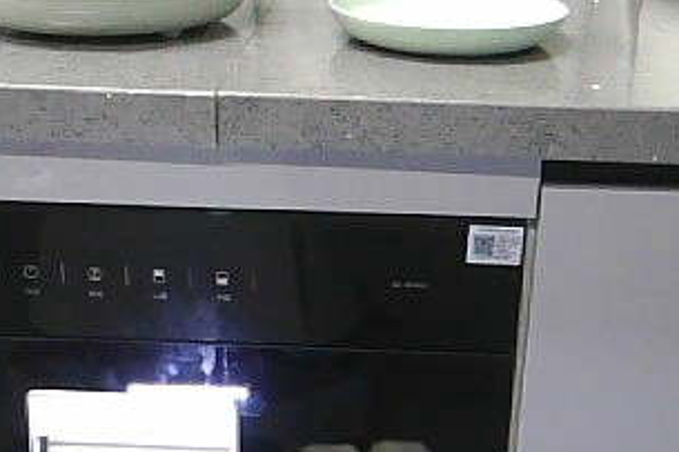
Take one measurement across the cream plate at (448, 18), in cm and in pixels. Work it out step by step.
True span ≈ 17.9 cm
Endpoints: (337, 18), (564, 18)
Apparent span = 564 - 337 = 227 px
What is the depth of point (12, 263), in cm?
82.1
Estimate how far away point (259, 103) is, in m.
0.752
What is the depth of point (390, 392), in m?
0.855
